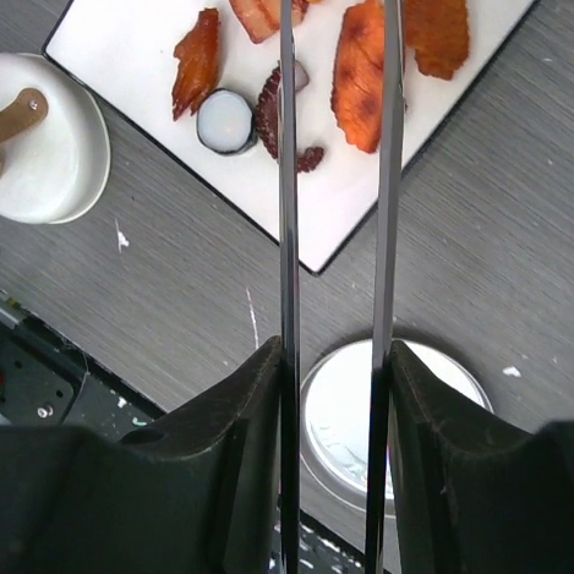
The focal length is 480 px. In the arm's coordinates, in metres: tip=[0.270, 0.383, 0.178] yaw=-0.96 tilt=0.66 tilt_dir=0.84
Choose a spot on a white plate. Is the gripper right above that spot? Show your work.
White plate: pixel (114, 39)
Where the gripper would land: (385, 260)
Error right in the image ≈ -0.160 m
Error up in the image ≈ 0.131 m
Image right, in the arm's axes = (cos(yaw), sin(yaw)) = (cos(-0.96), sin(-0.96)) = (0.574, -0.819)
Image up, in the arm's axes = (-sin(yaw), cos(yaw)) = (0.819, 0.574)
Move = error right × image right + error up × image up = -0.160 × (0.574, -0.819) + 0.131 × (0.819, 0.574) = (0.015, 0.206) m
New position = tip + move = (0.270, 0.383) + (0.015, 0.206) = (0.285, 0.589) m
Distance to move = √(0.015² + 0.206²) = 0.207 m
Lined up (within 0.02 m)? 0.207 ≥ 0.02, so no
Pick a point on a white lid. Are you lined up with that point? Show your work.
White lid: pixel (58, 162)
Where the gripper would land: (385, 260)
Error right in the image ≈ -0.206 m
Error up in the image ≈ 0.061 m
Image right, in the arm's axes = (cos(yaw), sin(yaw)) = (cos(-0.96), sin(-0.96)) = (0.574, -0.819)
Image up, in the arm's axes = (-sin(yaw), cos(yaw)) = (0.819, 0.574)
Move = error right × image right + error up × image up = -0.206 × (0.574, -0.819) + 0.061 × (0.819, 0.574) = (-0.068, 0.204) m
New position = tip + move = (0.270, 0.383) + (-0.068, 0.204) = (0.202, 0.587) m
Distance to move = √((-0.068)² + 0.204²) = 0.215 m
Lined up (within 0.02 m)? 0.215 ≥ 0.02, so no
